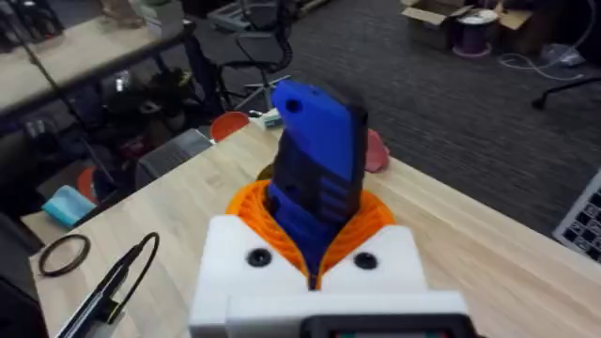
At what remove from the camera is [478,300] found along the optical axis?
0.554m

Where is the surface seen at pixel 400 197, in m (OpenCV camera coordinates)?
(0.205, 0.073, 0.738)

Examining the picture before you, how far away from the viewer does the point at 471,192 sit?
1.901m

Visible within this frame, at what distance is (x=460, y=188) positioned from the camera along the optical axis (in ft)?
6.345

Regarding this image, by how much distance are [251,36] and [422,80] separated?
1.568 m

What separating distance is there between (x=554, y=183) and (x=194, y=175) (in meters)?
1.907

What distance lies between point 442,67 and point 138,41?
2323 mm

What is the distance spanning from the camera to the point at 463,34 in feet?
9.639

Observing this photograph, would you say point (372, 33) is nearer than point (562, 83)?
No

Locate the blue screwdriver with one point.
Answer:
[317, 141]

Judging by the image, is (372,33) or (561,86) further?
(372,33)

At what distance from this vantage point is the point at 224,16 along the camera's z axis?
3.409m

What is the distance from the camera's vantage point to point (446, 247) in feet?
2.078

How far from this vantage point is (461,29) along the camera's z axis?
293.3 centimetres

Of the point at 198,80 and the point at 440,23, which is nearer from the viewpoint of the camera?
the point at 198,80

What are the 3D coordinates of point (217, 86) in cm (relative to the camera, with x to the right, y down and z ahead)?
(-56.9, -50.0, 223.6)

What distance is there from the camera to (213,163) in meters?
0.907

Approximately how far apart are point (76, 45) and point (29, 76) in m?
0.351
